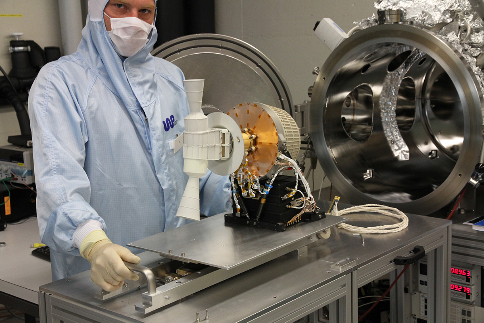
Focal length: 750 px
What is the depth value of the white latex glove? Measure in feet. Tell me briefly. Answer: 6.4 feet.
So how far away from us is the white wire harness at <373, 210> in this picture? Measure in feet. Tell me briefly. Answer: 9.0 feet from the camera.
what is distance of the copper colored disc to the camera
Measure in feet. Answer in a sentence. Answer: Its depth is about 7.4 feet.
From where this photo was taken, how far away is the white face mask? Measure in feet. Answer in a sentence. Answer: I'd say 8.0 feet.
